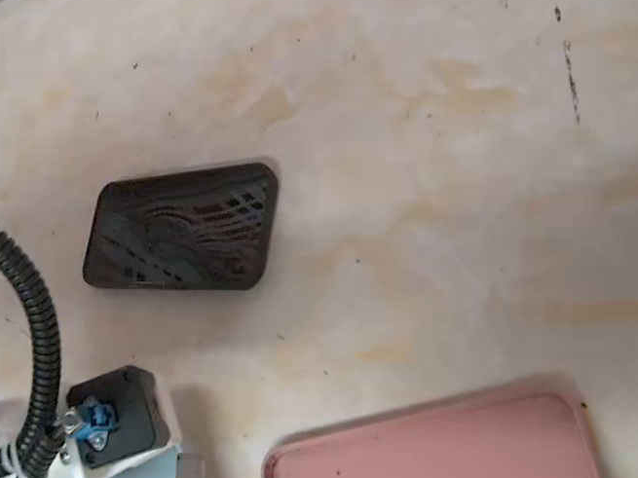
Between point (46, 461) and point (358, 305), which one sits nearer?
point (46, 461)

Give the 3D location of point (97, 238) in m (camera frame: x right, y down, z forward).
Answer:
(-0.157, -0.001, 0.444)

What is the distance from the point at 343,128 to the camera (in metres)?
0.394

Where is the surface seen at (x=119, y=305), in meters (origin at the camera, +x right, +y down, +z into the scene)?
(-0.137, 0.043, 0.427)

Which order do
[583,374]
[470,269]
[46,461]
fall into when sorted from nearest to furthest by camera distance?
1. [46,461]
2. [583,374]
3. [470,269]

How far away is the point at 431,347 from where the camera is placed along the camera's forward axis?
0.330m

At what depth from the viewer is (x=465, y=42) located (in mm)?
377

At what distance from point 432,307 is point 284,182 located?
4.58 inches

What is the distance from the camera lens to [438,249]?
1.132 feet

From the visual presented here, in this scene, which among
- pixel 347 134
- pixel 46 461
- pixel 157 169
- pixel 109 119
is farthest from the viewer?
pixel 109 119

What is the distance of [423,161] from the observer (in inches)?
14.34

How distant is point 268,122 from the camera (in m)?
0.419

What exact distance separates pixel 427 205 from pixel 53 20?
0.406 m

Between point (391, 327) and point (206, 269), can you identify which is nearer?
point (391, 327)

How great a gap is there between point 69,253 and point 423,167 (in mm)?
263

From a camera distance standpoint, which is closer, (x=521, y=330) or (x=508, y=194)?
(x=521, y=330)

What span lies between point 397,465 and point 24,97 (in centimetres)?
44.3

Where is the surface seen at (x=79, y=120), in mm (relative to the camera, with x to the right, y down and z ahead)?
(-196, -91, 510)

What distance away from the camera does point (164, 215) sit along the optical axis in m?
0.422

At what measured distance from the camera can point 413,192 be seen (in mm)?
361

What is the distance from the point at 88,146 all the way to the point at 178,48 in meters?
0.100

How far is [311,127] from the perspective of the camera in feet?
1.323

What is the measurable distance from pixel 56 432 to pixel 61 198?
0.289 m
